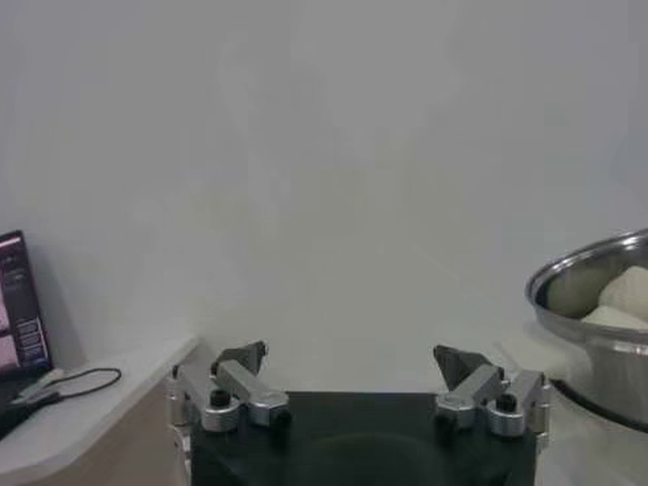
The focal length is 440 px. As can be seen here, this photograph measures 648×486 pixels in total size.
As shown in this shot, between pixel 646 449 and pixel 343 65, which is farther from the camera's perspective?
pixel 343 65

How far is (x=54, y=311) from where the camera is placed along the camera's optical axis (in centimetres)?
80.0

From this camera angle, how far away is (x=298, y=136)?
28.10 inches

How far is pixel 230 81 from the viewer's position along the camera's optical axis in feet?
2.37

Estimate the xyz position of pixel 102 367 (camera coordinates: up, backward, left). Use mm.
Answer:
(-197, -693, 352)

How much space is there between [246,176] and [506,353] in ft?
1.67

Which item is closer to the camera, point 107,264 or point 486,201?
point 486,201

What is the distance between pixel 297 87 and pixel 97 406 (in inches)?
21.18

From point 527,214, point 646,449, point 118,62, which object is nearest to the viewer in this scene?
point 646,449

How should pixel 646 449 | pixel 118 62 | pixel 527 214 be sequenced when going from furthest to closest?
pixel 118 62, pixel 527 214, pixel 646 449

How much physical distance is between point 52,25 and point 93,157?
23.7 cm

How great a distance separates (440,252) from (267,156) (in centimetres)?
32.5

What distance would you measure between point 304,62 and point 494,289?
0.48 m

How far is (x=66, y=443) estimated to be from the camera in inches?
17.67

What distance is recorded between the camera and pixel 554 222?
0.67 m

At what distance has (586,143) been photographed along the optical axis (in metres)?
0.65

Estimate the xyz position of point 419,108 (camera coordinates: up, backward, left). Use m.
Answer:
(0.211, -0.683, -0.150)

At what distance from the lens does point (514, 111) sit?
2.163 ft

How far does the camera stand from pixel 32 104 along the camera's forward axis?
30.38 inches

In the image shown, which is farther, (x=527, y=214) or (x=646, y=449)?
(x=527, y=214)

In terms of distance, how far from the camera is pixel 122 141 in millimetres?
755

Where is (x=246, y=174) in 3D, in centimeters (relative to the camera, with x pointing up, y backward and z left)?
(11.4, -73.1, 13.0)

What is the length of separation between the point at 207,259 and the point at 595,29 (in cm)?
70.3
